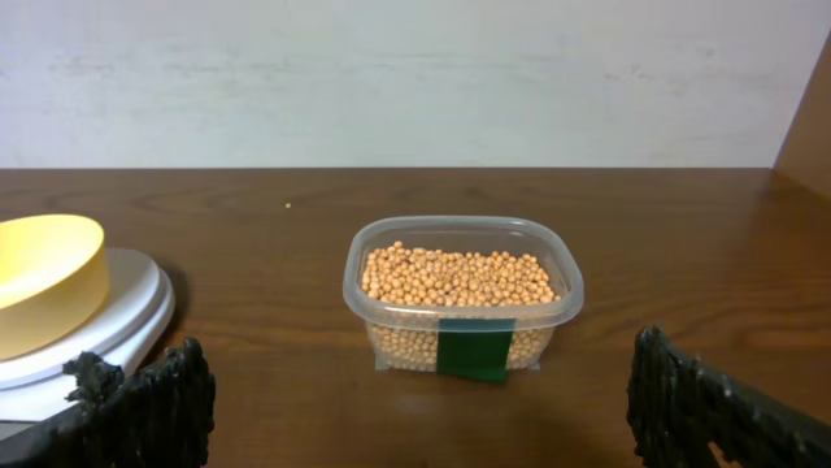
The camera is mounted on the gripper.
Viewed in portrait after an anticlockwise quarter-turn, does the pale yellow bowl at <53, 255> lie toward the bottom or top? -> bottom
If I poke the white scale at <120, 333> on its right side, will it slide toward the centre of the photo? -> no
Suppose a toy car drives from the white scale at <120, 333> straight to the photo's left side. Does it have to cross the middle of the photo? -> no
